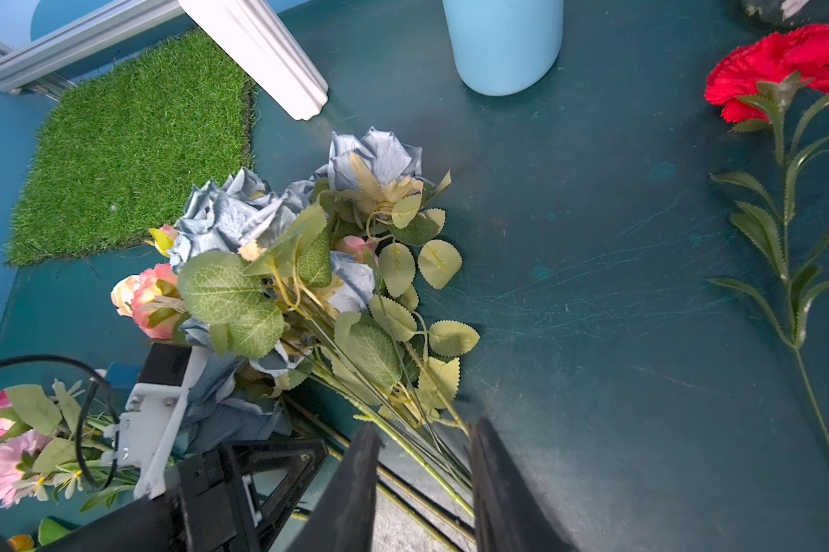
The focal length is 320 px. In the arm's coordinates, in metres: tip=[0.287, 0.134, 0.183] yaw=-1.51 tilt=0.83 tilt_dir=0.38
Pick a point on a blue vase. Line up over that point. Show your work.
Blue vase: pixel (505, 25)
Going straight down, the gripper lands at: (489, 404)
Error right in the picture ≈ 0.036 m
Error up in the picture ≈ 0.254 m
Picture right, in the arm's axes = (cos(yaw), sin(yaw)) = (cos(-1.51), sin(-1.51)) = (0.061, -0.998)
Picture up, in the arm's axes = (-sin(yaw), cos(yaw)) = (0.998, 0.061)
Move = error right × picture right + error up × picture up = 0.036 × (0.061, -0.998) + 0.254 × (0.998, 0.061) = (0.256, -0.020) m
Goal = tip + move = (0.287, 0.134) + (0.256, -0.020) = (0.543, 0.114) m
Length of the move = √(0.256² + (-0.020)²) = 0.257 m
Lined up to begin with (within 0.02 m)? 0.257 ≥ 0.02, so no
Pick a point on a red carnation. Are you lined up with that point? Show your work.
Red carnation: pixel (787, 51)
Going straight down, the gripper lands at: (489, 404)
Error right in the picture ≈ 0.199 m
Error up in the picture ≈ 0.199 m
Picture right, in the arm's axes = (cos(yaw), sin(yaw)) = (cos(-1.51), sin(-1.51)) = (0.061, -0.998)
Picture up, in the arm's axes = (-sin(yaw), cos(yaw)) = (0.998, 0.061)
Move = error right × picture right + error up × picture up = 0.199 × (0.061, -0.998) + 0.199 × (0.998, 0.061) = (0.211, -0.186) m
Goal = tip + move = (0.287, 0.134) + (0.211, -0.186) = (0.498, -0.052) m
Length of the move = √(0.211² + (-0.186)²) = 0.281 m
Lined up (within 0.02 m)? 0.281 ≥ 0.02, so no
